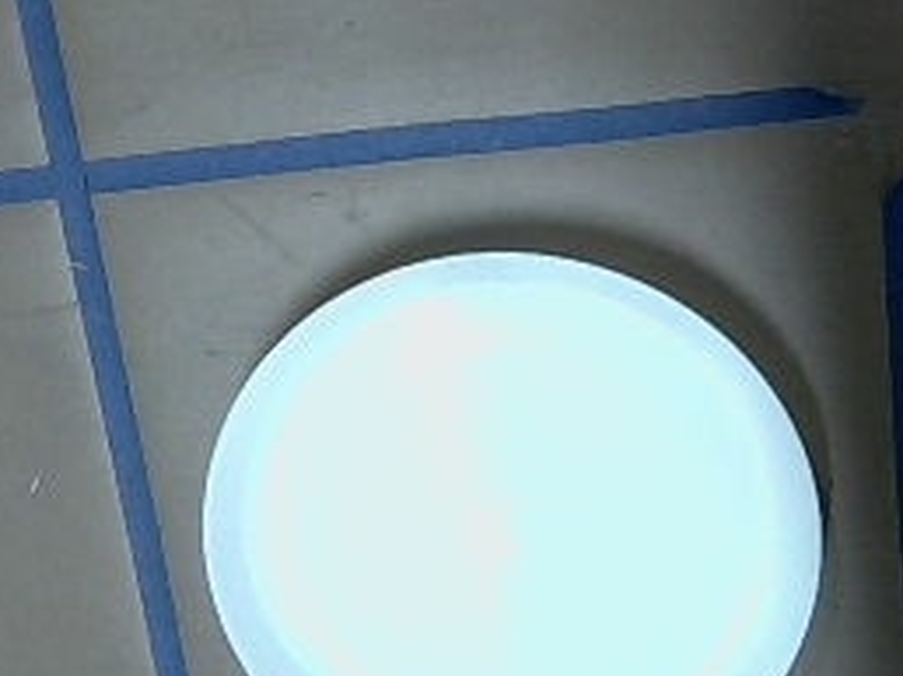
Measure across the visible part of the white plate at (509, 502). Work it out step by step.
Real size ≈ 18.3 cm
Edges: (204, 534), (820, 534)
Size in the image = 820 − 204 = 616 px
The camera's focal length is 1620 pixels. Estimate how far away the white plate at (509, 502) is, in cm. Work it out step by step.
Depth = focal length × real size / size in the image = 1620 × 18.3 / 616 = 48.1 cm
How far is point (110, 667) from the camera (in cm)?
51.5
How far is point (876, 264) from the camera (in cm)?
46.4
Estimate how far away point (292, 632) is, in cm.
49.9
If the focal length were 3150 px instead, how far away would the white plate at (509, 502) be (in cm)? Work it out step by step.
Depth = focal length × real size / size in the image = 3150 × 18.3 / 616 = 93.6 cm
